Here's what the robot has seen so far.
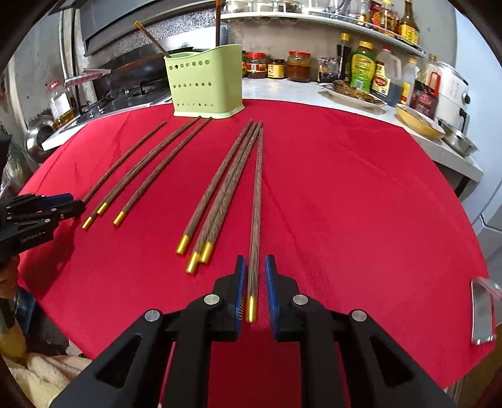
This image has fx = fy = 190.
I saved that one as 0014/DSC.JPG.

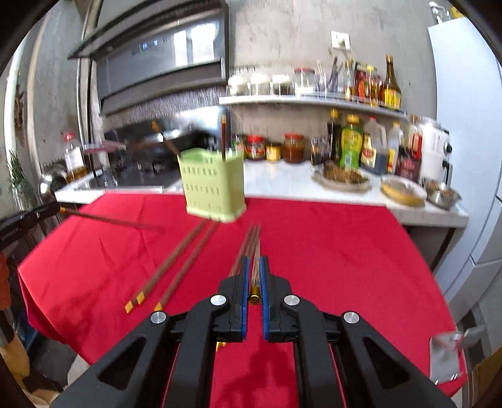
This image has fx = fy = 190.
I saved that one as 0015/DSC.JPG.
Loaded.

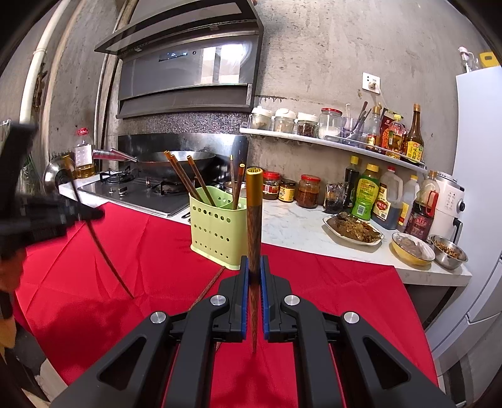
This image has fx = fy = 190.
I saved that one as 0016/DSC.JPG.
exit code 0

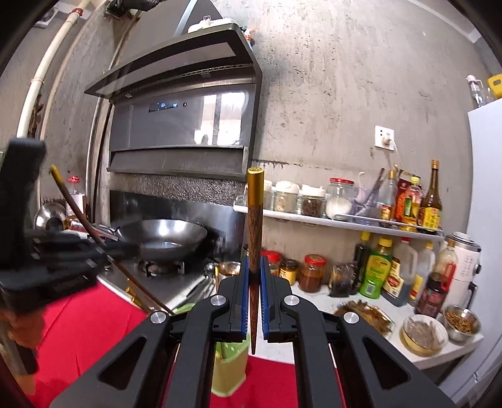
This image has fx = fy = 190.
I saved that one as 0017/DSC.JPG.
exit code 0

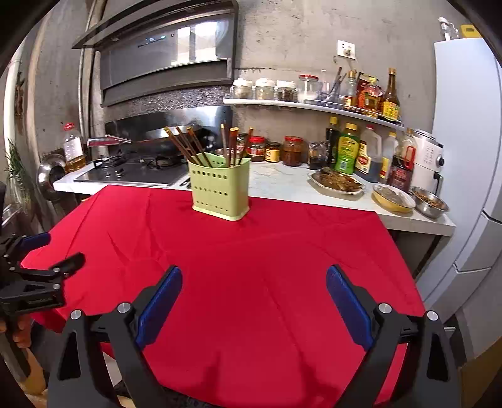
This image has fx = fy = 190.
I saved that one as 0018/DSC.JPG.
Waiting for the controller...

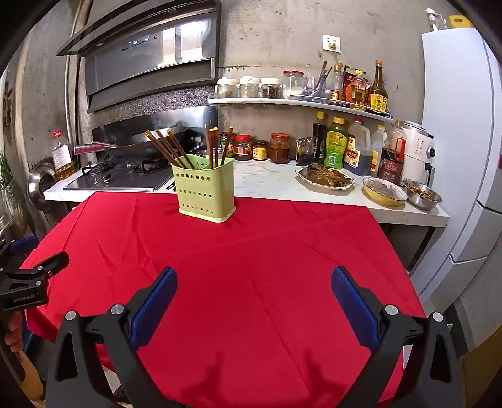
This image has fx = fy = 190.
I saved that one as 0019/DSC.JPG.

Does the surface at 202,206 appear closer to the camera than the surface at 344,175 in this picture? yes
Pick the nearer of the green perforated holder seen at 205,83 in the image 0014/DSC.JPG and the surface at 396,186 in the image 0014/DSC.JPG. the surface at 396,186 in the image 0014/DSC.JPG
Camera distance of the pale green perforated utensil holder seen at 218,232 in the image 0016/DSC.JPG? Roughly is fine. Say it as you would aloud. thirty-seven centimetres
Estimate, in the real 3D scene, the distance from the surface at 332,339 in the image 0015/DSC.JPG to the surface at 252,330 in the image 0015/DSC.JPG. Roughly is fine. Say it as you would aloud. eighteen centimetres
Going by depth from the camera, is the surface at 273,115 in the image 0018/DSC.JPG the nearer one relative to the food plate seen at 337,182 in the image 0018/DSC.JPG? no
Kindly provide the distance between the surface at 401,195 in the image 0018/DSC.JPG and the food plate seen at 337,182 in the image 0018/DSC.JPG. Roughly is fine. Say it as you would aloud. twenty-eight centimetres
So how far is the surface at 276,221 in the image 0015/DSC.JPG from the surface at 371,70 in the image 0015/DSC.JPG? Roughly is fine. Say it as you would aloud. seventy-five centimetres
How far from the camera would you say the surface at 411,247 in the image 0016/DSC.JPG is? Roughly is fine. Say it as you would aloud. forty-six centimetres
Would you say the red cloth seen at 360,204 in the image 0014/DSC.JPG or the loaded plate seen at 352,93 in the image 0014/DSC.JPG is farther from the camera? the loaded plate
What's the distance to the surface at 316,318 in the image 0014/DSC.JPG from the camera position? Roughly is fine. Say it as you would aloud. six centimetres
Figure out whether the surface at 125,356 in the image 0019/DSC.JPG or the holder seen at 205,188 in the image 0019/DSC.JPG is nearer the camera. the surface at 125,356 in the image 0019/DSC.JPG
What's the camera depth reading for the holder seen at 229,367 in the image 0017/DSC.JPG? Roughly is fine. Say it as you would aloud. twenty-three centimetres
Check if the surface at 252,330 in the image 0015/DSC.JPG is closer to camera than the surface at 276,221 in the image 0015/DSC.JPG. yes
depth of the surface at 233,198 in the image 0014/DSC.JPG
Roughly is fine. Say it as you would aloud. eighteen centimetres
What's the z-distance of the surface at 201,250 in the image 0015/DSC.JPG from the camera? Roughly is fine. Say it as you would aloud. thirty-four centimetres
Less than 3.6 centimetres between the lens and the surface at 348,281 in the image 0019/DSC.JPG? no
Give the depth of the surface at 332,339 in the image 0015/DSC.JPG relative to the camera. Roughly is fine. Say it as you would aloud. six centimetres
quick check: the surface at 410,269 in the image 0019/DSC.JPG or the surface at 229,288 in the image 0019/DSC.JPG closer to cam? the surface at 229,288 in the image 0019/DSC.JPG
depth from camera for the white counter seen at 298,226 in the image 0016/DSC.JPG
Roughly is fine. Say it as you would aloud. sixty-three centimetres
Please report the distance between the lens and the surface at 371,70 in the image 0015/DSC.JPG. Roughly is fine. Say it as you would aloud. fifty-one centimetres
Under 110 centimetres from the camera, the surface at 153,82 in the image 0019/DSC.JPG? yes
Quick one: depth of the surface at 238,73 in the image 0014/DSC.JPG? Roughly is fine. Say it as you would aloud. twenty-eight centimetres
